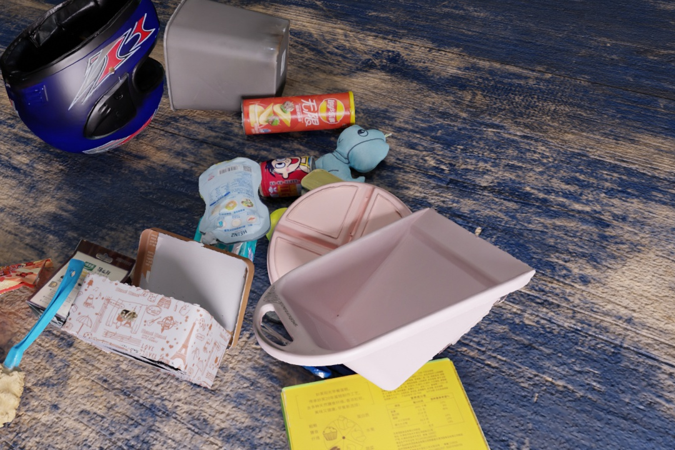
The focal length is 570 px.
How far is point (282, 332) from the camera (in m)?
0.737
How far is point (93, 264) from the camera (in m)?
0.819
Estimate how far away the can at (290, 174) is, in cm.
97.8
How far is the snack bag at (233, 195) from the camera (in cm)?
89.7
